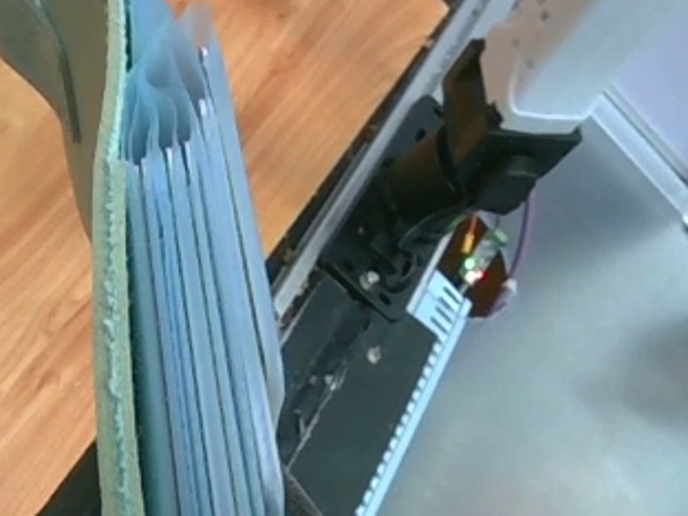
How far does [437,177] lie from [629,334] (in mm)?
269

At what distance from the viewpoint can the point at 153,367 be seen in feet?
0.305

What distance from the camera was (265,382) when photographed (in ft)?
0.333

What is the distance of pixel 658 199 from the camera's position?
93.2 centimetres

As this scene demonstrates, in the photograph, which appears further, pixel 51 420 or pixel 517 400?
pixel 517 400

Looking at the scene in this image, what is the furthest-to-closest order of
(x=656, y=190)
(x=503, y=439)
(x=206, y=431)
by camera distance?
(x=656, y=190)
(x=503, y=439)
(x=206, y=431)

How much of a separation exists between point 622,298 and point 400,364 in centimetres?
27.6

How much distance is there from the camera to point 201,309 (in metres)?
0.097

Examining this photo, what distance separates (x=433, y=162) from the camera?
0.659m

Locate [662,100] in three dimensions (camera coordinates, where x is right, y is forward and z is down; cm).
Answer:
(28.4, 93.1, -14.0)

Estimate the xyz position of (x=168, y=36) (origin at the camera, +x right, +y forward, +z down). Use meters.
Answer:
(-0.020, 0.110, -0.025)

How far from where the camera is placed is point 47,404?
480mm

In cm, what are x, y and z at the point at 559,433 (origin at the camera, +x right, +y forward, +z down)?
(15.6, 72.2, 13.0)

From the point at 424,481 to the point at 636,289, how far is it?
324 millimetres

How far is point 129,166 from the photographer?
9.8 cm

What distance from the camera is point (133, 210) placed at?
9.6 cm

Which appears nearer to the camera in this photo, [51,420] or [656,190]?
[51,420]

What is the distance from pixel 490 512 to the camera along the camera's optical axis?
0.648m

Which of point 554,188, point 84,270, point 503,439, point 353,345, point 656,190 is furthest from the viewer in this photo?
point 656,190

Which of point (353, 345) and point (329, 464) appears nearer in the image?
point (329, 464)

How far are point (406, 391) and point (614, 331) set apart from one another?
24.8 centimetres

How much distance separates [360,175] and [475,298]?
0.415 feet

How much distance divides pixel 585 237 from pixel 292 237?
309 mm
